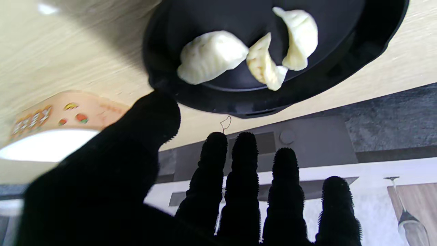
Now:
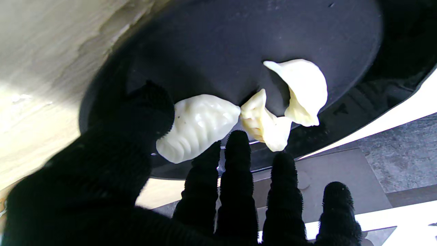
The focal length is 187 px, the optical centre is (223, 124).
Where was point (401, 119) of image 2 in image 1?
[381, 90]
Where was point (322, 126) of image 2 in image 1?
[312, 78]
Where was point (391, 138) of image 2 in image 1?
[370, 109]
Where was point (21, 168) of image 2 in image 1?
[61, 82]
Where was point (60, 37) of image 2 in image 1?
out of view
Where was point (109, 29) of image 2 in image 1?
out of view
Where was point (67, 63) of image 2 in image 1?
out of view
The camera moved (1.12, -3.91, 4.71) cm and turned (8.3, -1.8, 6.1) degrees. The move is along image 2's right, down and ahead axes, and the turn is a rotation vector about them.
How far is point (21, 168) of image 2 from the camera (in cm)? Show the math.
Same point in image 1: (61, 82)
Lens distortion: too large to triangulate
Depth ~ 17.7 cm
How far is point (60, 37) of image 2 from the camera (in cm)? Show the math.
Same point in image 1: out of view, so can't triangulate
Depth ~ 8.1 cm
